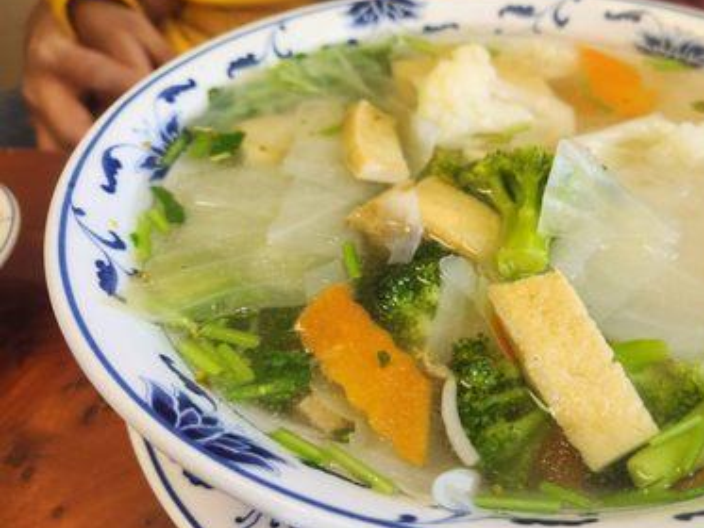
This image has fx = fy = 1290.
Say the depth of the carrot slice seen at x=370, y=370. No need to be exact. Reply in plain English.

Roughly 300 mm.

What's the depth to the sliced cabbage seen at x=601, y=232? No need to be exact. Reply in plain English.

Close to 338 mm.

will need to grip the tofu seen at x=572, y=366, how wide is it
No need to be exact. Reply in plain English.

I'd put it at 19 mm.

